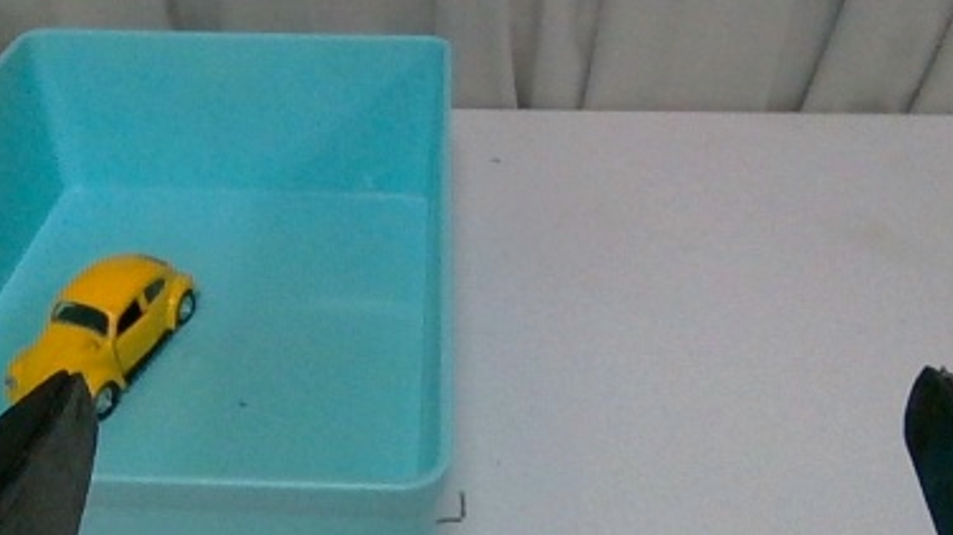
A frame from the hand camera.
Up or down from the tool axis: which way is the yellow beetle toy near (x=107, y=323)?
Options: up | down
down
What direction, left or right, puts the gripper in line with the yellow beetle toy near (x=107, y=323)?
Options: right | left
left
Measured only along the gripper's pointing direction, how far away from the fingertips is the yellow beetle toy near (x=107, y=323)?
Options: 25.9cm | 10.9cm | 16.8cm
25.9cm
